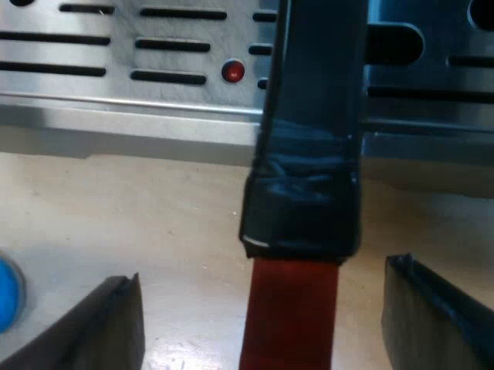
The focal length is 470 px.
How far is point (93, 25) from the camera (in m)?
0.232
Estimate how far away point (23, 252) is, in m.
0.283
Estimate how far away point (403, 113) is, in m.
0.209
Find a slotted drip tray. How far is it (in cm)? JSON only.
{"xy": [193, 27], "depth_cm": 22.6}
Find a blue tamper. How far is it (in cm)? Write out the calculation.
Position in the image: (6, 297)
Endpoints: (13, 264), (13, 325)
Size in pixels = 325 - 264 = 61 px
Physical size ~ 3.6 cm
Distance = focal length * physical size / size in pixels = 470 * 3.6 / 61 = 27.7 cm
